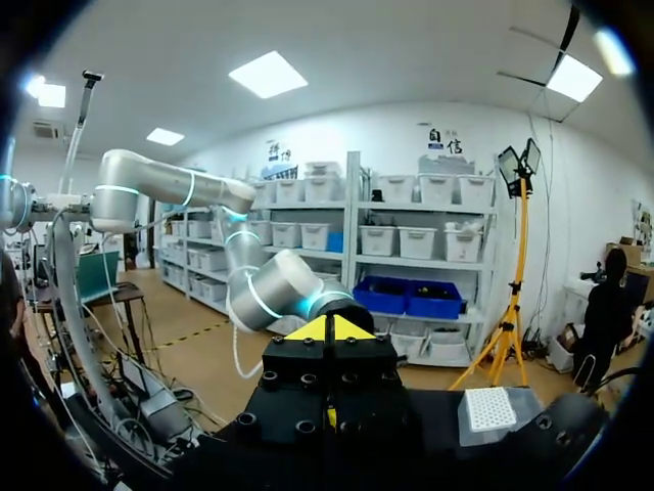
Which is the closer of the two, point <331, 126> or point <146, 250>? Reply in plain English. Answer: Comparing point <331, 126> with point <146, 250>, the nearer to the camera is point <331, 126>.
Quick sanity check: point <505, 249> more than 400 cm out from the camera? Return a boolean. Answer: false
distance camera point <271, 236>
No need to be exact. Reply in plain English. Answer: The image puts point <271, 236> at a depth of 206 cm.
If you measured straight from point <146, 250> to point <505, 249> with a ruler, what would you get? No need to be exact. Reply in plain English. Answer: Straight-line distance, point <146, 250> to point <505, 249>: 685 cm.
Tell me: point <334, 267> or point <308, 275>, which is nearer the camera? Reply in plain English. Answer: Looking at point <334, 267> and point <308, 275>, the camera sits closer to point <308, 275>.
